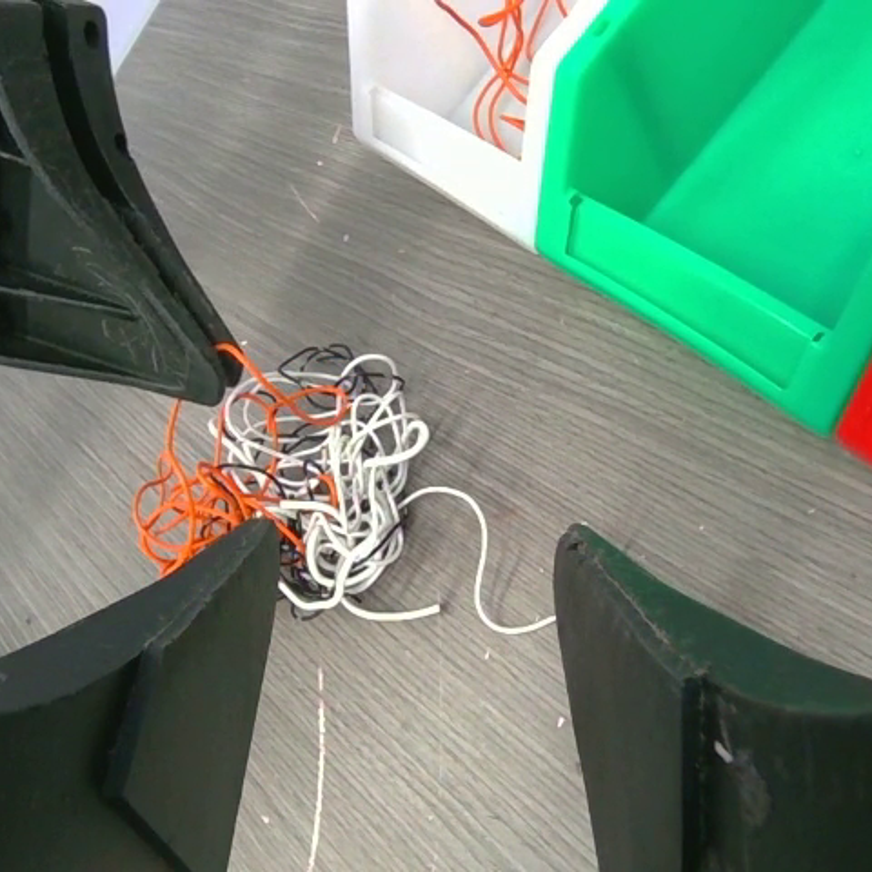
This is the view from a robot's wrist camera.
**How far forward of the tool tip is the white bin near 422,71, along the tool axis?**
261 millimeters

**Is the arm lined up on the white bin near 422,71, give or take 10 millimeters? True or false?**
false

